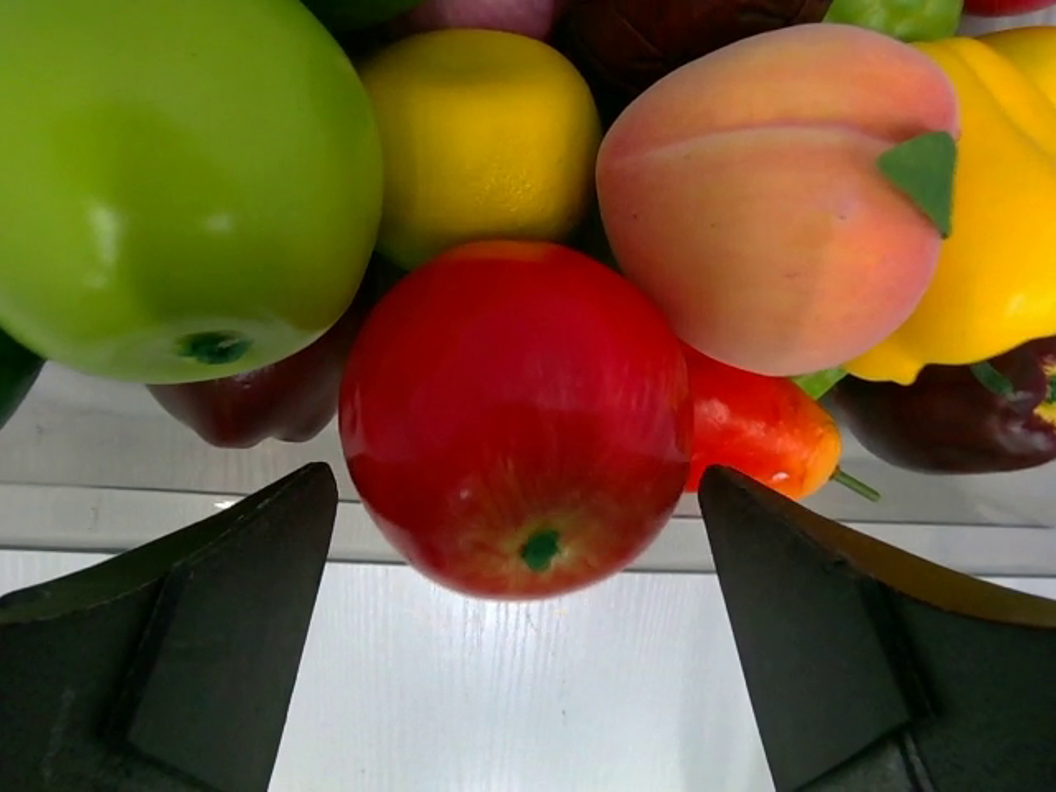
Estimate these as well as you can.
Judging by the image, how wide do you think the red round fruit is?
72 millimetres
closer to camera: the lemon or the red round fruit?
the red round fruit
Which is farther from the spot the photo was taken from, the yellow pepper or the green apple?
the yellow pepper
